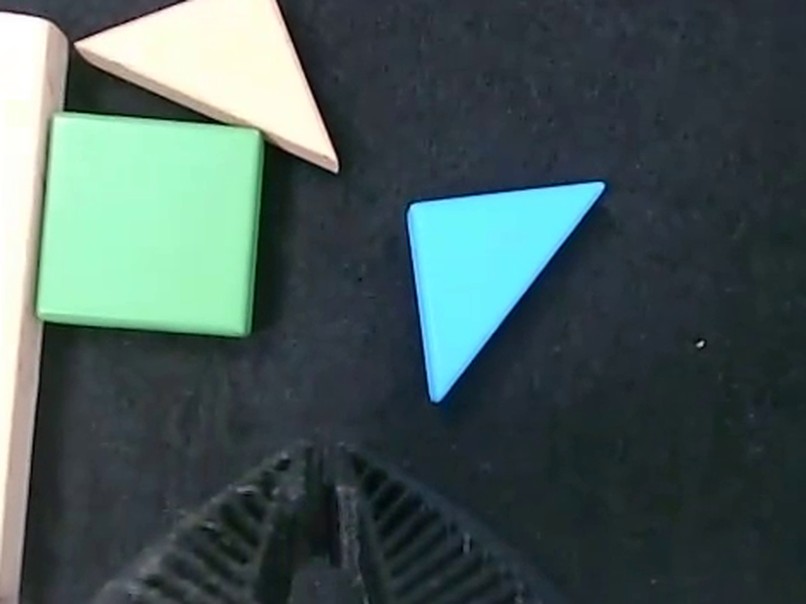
If this photo were rotated 90 degrees counterclockwise, would the blue triangle at pixel (x=482, y=246) be above or below the green square? Answer in JSON.
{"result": "above"}
To put the blue triangle at pixel (x=482, y=246) on the opposite side of the green square in the camera's view, should it be moved left or right? Answer in JSON.
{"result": "left"}
Were the photo printed and hung upside down on a wall, which of the yellow triangle at pixel (x=215, y=52) or the green square would be seen nearer the ceiling? Answer in JSON.
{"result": "the green square"}
